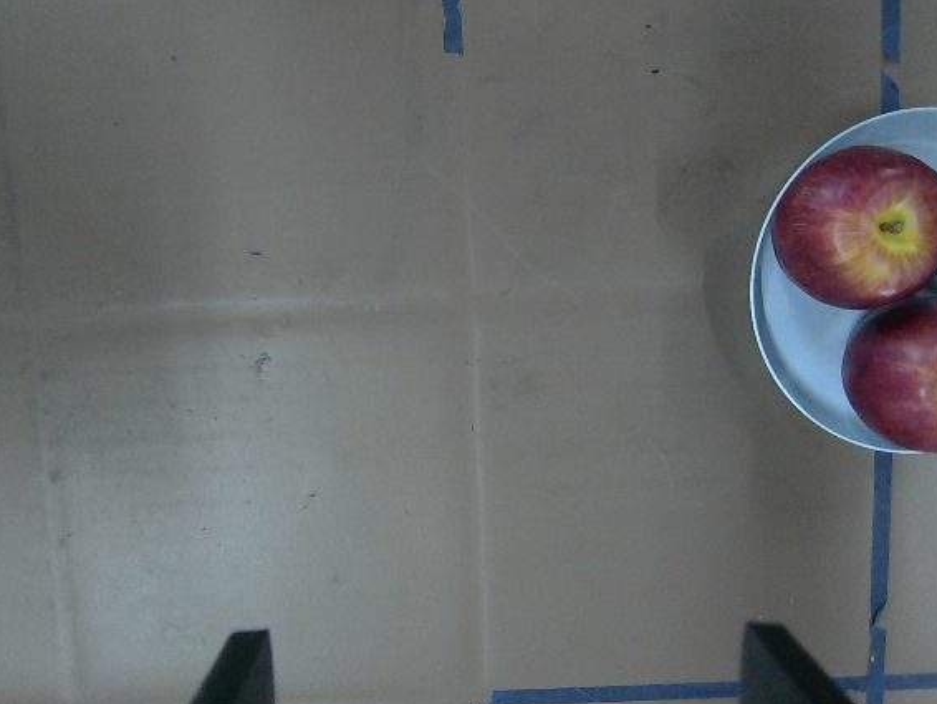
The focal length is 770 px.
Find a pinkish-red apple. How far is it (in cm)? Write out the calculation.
Pixel: (866, 217)
Edge pixels: (843, 307), (883, 148)
Size in the image = sqrt((883 - 843)^2 + (307 - 148)^2) = 164 px
Real size ≈ 7.6 cm
Distance = focal length * real size / size in the image = 770 * 7.6 / 164 = 35.7 cm
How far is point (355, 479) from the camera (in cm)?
44.3
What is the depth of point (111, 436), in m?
0.441
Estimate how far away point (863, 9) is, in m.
0.409
